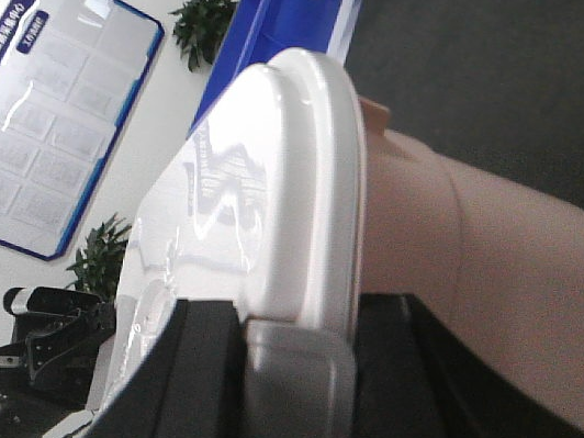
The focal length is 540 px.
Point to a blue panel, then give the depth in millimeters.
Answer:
(280, 9), 987 millimeters

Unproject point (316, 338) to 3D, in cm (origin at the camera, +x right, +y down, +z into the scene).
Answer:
(0.4, 2.0, 9.3)

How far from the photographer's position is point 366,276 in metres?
0.134

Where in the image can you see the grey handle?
[301, 383]

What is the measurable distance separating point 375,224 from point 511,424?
0.225ft

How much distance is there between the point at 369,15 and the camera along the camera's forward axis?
83.1 centimetres

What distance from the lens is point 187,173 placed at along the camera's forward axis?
19.0 centimetres

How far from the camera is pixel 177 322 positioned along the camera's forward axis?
98mm

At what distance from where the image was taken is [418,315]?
9.7 centimetres

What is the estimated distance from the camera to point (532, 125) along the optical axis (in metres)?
0.402

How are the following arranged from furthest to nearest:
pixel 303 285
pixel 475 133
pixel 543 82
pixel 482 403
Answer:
pixel 475 133 → pixel 543 82 → pixel 303 285 → pixel 482 403

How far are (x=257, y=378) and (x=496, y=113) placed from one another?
41.3 centimetres

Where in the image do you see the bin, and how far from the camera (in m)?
[465,261], 0.146 m

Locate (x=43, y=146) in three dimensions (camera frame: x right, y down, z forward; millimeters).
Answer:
(-1263, -370, 2751)

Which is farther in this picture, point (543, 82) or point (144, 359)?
point (543, 82)

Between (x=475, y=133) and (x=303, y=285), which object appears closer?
(x=303, y=285)

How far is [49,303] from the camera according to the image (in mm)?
456

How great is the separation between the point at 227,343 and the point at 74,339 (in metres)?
0.358

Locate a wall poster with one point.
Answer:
(38, 108)

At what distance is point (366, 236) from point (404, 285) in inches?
0.62

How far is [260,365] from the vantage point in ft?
0.299
